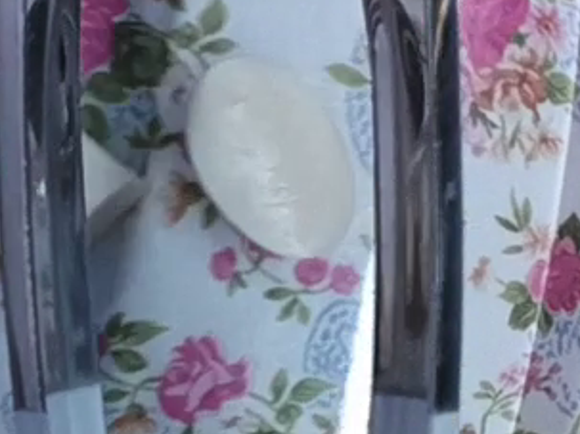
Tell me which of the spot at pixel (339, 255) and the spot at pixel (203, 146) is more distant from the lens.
the spot at pixel (339, 255)
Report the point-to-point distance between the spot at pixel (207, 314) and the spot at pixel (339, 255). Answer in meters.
~0.030 meters
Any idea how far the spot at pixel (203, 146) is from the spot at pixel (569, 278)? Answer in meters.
~0.089 meters
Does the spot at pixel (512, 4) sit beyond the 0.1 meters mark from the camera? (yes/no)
yes
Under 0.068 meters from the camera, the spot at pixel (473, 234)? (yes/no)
no
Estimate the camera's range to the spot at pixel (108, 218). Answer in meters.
~0.134 meters
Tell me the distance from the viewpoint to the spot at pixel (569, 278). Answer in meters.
~0.148 meters
